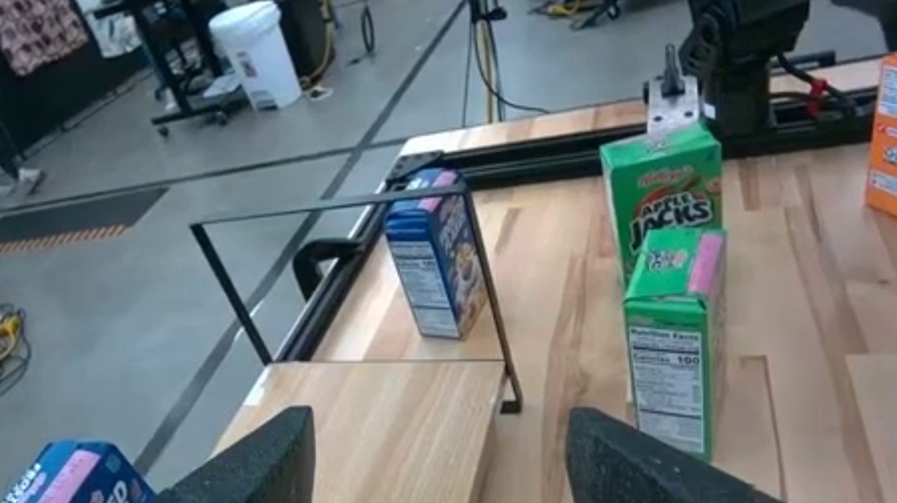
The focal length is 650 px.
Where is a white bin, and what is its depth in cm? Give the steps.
Position in the image: (254, 46)
Edge pixels: (230, 65), (285, 49)
Apparent size = sqrt((285 - 230)^2 + (65 - 49)^2) = 57 px
Actual size ≈ 37.3 cm
Distance = focal length * actual size / apparent size = 650 * 37.3 / 57 = 425.4 cm
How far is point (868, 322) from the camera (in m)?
0.42
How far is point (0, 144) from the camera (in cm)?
468.5
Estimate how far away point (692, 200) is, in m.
0.45
